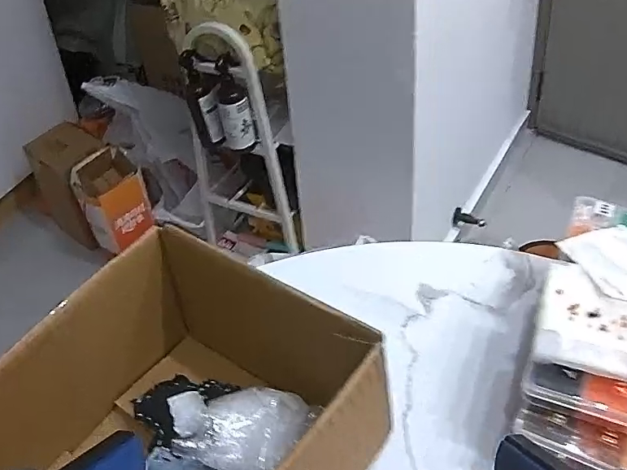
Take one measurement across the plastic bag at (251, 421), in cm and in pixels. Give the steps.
Real size ≈ 5.2 cm
Edge pixels: (214, 469), (276, 390)
Apparent size = √((276 - 214)² + (469 - 390)²) = 100 px
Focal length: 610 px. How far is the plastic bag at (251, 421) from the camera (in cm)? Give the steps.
Distance = focal length × real size / apparent size = 610 × 5.2 / 100 = 31.7 cm
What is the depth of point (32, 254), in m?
1.56
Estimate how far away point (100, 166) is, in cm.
133.3
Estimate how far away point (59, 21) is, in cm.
167.6
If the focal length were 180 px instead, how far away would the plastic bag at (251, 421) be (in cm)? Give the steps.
Distance = focal length × real size / apparent size = 180 × 5.2 / 100 = 9.4 cm
